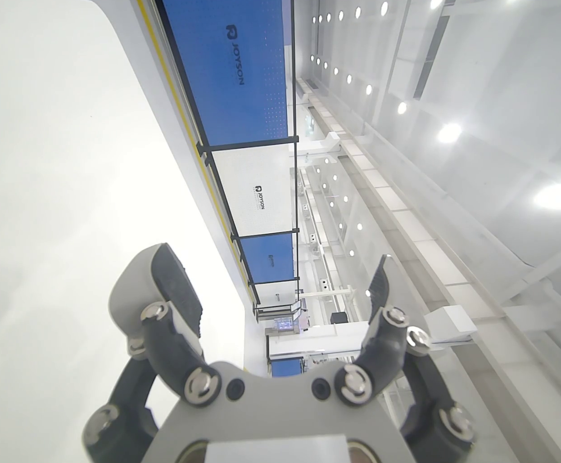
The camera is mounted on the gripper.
**How big is the depth gap between the spot at pixel x=413, y=118 and the spot at pixel x=285, y=55? Round it.**
Approximately 310 cm

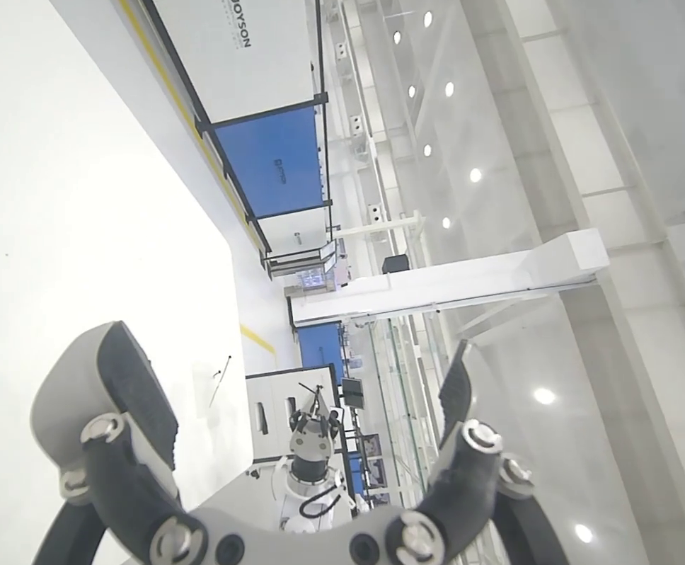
**How big is the depth gap between the spot at pixel x=415, y=306 and the spot at pixel x=230, y=175? Round it.**
Approximately 102 cm

